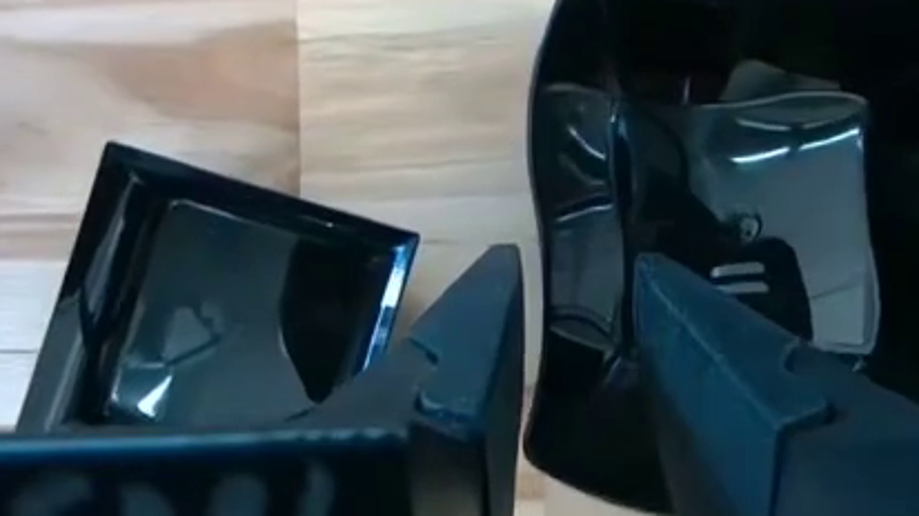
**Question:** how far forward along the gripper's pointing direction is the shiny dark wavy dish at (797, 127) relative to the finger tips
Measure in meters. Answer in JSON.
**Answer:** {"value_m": 0.039}

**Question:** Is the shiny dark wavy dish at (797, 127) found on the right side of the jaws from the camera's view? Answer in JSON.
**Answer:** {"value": true}

